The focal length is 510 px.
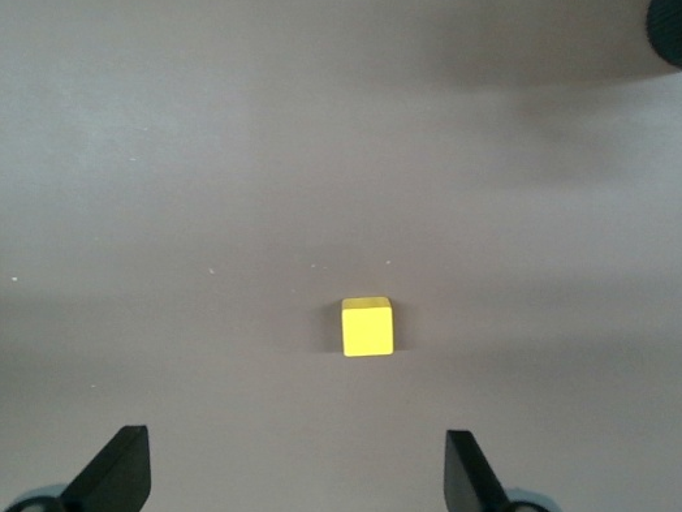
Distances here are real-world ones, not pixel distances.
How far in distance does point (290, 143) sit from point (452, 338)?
0.272 meters

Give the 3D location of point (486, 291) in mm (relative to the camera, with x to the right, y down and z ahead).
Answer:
(156, 38, 545)

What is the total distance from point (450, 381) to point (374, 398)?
8.8 centimetres

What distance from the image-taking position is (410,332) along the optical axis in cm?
55.3

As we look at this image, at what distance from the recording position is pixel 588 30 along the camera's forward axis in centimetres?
50.3

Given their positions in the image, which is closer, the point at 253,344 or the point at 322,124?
the point at 322,124

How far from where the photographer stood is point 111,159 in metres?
0.531

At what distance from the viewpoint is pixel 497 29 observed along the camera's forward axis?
0.504m

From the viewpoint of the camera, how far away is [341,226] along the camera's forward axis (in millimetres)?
537

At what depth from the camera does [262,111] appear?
1.708ft

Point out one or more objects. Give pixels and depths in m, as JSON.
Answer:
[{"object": "block", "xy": [367, 326], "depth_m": 0.500}]

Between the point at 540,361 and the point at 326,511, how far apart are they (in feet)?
0.993

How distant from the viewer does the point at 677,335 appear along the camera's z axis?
547 mm

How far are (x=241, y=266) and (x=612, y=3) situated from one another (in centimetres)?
46.1

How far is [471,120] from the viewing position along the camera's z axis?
1.699 feet

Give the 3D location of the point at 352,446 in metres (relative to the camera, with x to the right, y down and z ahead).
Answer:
(0.012, 0.218, 0.575)

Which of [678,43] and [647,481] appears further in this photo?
[647,481]
